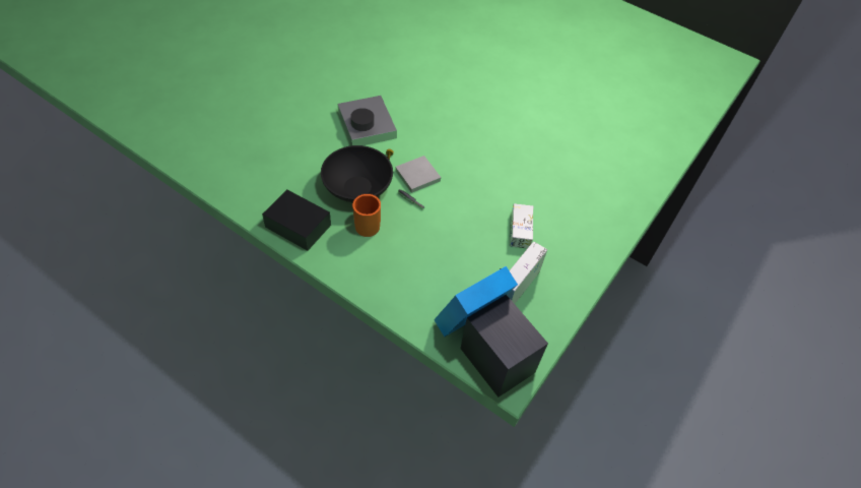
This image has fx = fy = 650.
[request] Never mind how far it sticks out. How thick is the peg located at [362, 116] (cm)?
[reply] 3.7
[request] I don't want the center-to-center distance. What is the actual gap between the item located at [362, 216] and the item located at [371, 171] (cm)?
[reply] 0.5
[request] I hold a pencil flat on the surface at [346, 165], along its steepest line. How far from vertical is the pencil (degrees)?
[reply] 49
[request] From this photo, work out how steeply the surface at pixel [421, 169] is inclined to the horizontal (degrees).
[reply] 0
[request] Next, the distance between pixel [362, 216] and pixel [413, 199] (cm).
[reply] 10.5
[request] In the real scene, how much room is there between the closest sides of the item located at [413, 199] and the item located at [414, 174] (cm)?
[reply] 0.8
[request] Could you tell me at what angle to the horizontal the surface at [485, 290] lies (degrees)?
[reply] 17
